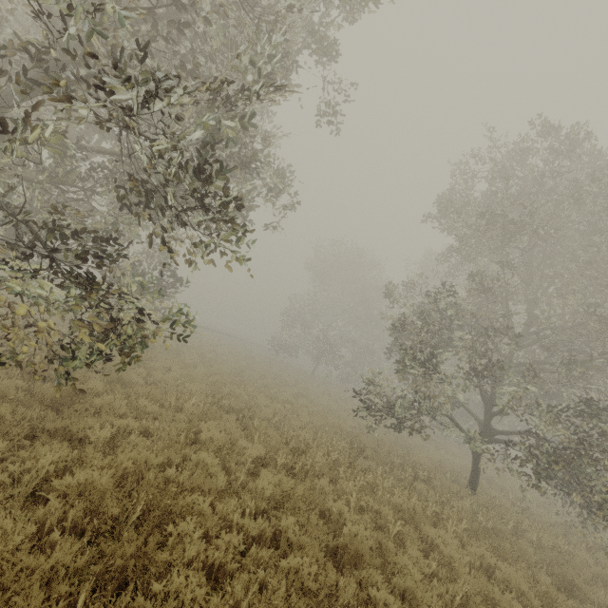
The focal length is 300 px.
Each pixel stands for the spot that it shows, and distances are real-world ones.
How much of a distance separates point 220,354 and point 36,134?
22.0 meters

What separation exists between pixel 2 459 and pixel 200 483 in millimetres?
2855

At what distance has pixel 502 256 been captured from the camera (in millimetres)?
11078

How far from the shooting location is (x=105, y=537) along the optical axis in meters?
3.95

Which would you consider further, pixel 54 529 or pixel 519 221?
pixel 519 221

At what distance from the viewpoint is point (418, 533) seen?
6.78 m

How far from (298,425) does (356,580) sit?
6.33 meters

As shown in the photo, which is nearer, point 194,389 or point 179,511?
point 179,511

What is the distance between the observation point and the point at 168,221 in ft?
16.5

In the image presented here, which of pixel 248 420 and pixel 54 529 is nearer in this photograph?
pixel 54 529

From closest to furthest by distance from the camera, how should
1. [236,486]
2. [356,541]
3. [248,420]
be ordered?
[356,541] < [236,486] < [248,420]

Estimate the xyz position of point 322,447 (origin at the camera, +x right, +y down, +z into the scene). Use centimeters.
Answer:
(54, 422, 892)

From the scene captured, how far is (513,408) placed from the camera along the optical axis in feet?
29.3

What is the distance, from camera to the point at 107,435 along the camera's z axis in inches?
217

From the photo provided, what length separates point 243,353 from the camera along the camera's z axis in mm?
29766

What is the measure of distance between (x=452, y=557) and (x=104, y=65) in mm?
9344

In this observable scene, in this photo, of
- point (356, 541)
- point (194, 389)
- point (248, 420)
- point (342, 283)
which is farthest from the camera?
point (342, 283)

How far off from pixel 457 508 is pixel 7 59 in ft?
52.2

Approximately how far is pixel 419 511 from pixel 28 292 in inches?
348

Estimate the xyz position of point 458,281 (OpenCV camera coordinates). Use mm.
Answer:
(14846, -2147, 29234)

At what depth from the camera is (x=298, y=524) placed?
16.8ft
